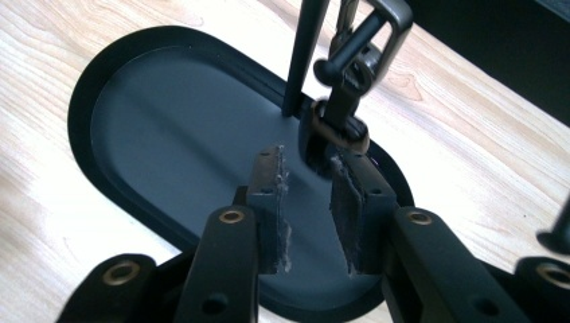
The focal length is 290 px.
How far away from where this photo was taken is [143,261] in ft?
0.201

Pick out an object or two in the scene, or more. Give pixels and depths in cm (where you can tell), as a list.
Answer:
- black tray (167, 106): 25.6 cm
- metal clasp (350, 66)

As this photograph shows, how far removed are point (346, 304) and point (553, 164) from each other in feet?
0.805

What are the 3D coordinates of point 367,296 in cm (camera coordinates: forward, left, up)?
(23.7, -6.8, -11.0)

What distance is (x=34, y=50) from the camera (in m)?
0.256

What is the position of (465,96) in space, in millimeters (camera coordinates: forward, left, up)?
(286, -180, 65)

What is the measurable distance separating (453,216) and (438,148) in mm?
63

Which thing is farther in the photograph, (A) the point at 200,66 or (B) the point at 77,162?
(A) the point at 200,66

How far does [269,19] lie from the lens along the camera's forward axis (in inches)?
10.96

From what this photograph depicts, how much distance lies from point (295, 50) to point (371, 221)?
0.118 meters

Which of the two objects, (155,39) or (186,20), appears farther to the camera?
(186,20)

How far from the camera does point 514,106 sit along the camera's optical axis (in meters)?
0.289

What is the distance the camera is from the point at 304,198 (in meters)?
0.253

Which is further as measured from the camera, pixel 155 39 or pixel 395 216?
pixel 155 39

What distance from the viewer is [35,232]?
0.770ft

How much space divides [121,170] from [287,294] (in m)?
0.173

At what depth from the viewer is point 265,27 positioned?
27.7cm

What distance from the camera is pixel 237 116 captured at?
0.259 meters
